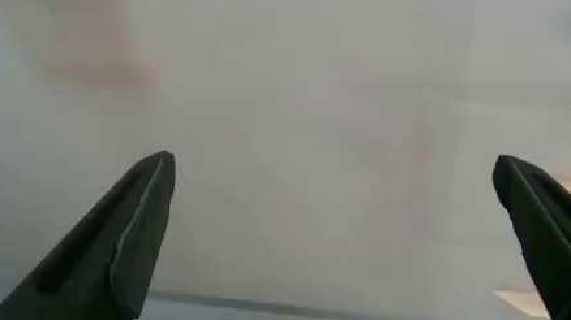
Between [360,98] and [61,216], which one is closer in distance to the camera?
[360,98]

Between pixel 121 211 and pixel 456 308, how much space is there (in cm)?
78.4

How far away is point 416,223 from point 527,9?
321 mm

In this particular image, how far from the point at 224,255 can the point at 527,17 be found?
0.56 meters

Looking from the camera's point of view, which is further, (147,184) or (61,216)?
(61,216)

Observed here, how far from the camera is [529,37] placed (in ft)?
1.36

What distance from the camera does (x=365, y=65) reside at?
0.45 m

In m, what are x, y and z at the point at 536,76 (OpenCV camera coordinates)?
(0.264, -0.088, 0.441)

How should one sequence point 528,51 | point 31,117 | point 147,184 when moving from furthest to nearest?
1. point 31,117
2. point 528,51
3. point 147,184

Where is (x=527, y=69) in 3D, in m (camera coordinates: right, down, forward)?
(0.252, -0.094, 0.437)

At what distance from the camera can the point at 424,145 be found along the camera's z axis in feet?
1.70

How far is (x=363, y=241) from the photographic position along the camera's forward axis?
2.169 feet

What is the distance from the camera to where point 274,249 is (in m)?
0.71

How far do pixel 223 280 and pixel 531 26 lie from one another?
0.63 meters

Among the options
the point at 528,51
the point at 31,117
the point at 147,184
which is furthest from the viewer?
the point at 31,117

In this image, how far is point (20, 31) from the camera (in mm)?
481

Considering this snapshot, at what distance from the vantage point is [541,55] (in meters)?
0.42

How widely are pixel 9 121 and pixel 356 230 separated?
0.49 m

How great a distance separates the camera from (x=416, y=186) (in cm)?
56.6

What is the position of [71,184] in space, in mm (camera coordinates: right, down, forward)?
(-316, 36, 648)

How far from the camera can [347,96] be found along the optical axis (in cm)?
48.3

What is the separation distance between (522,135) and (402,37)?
198mm
